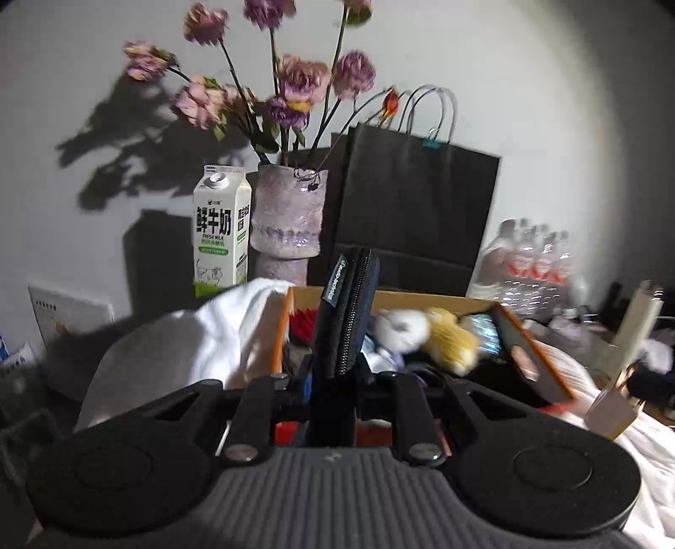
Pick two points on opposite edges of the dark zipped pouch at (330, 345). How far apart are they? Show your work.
Actual size ≈ 1.8 cm
Edges: (314, 343), (359, 350)
Size in the image = √((359 − 314)² + (350 − 343)²) = 46 px
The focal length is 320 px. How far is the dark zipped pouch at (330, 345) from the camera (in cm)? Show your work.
Depth = focal length × actual size / size in the image = 320 × 1.8 / 46 = 12.5 cm
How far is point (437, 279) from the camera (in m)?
0.520
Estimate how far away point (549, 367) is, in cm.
30.8
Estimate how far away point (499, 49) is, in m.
0.436
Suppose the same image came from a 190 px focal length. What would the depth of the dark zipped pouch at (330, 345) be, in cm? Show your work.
Depth = focal length × actual size / size in the image = 190 × 1.8 / 46 = 7.4 cm
